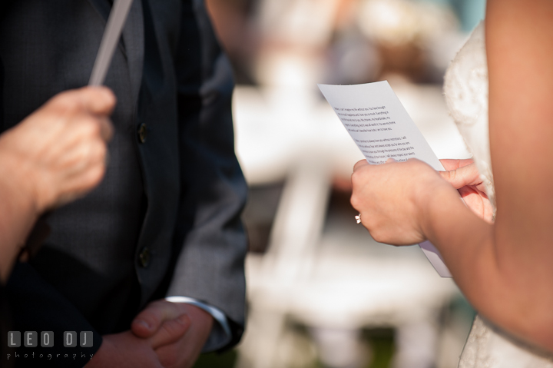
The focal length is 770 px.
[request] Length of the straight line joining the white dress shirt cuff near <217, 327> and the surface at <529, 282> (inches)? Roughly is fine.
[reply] approximately 17 in
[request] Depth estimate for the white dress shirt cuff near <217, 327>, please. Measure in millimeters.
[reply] approximately 891 mm
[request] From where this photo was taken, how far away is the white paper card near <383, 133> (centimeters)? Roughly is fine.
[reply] approximately 69 cm
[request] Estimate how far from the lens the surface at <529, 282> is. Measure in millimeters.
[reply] approximately 552 mm
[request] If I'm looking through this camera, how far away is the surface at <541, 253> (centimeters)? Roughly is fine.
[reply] approximately 54 cm
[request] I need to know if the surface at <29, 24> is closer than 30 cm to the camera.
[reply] no
